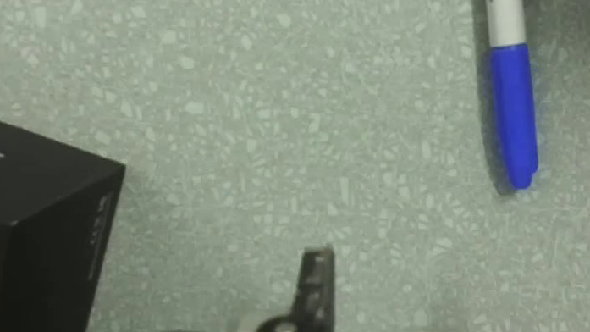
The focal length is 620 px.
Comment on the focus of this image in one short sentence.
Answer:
The image is somewhat soft, and the dark object at the bottom edge is blurry.
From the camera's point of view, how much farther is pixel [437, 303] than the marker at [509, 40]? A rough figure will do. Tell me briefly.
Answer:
Approximately 3 centimetres.
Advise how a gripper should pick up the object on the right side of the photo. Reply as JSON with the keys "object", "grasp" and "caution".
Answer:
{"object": "marker with a blue cap", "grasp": "close the fingers across its narrow width, on the barrel", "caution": "avoid pulling on the cap, which could come off"}
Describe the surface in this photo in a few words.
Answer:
Pale grey-green speckled surface
